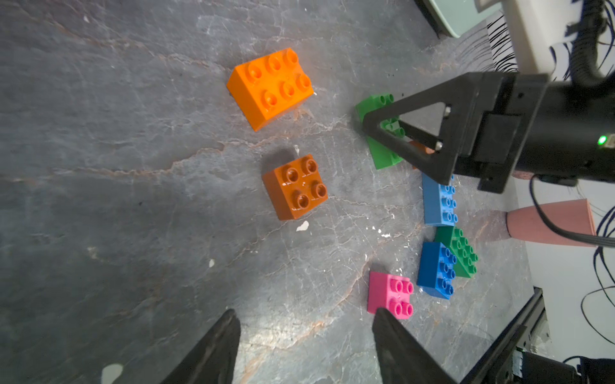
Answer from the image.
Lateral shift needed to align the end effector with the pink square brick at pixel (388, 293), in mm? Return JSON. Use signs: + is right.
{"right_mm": 67}
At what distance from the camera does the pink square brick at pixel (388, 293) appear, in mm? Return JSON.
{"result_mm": 172}
